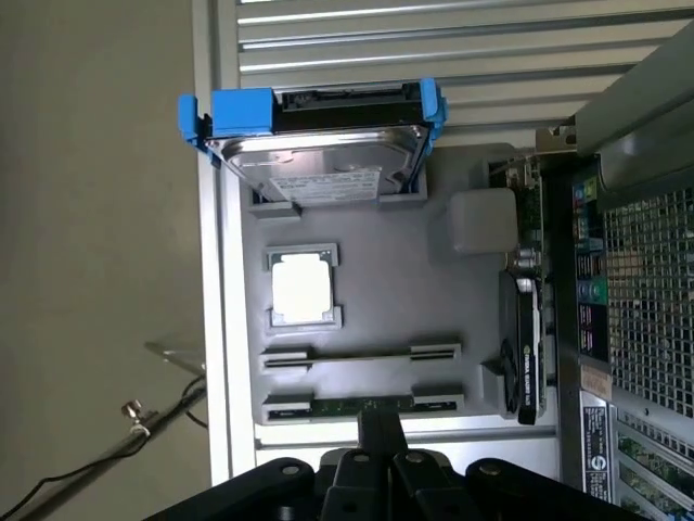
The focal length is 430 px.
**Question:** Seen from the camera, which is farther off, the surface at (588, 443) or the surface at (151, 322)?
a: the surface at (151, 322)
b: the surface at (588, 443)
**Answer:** a: the surface at (151, 322)

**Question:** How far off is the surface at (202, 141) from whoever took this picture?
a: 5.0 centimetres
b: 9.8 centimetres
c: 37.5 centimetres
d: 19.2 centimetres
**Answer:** d: 19.2 centimetres

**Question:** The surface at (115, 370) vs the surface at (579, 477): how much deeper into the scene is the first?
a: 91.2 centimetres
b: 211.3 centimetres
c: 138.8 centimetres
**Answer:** a: 91.2 centimetres

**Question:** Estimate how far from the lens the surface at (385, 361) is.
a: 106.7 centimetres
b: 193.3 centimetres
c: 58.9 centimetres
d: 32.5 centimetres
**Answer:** d: 32.5 centimetres

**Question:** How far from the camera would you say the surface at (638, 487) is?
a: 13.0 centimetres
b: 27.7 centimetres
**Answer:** b: 27.7 centimetres

